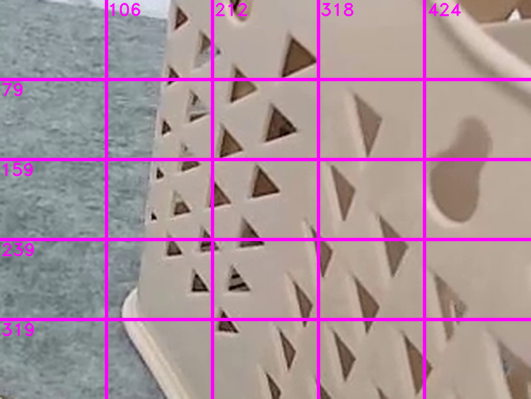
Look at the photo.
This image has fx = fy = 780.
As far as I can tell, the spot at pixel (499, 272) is 12.3 cm from the camera.
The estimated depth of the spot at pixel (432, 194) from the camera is 13.3 cm.
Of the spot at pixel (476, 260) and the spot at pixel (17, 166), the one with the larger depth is the spot at pixel (17, 166).
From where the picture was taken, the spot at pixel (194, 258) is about 21.0 cm away.
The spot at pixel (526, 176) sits 11.5 cm from the camera.
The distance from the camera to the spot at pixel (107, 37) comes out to 40.4 cm.
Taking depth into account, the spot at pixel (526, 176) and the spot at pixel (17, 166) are 23.8 cm apart.
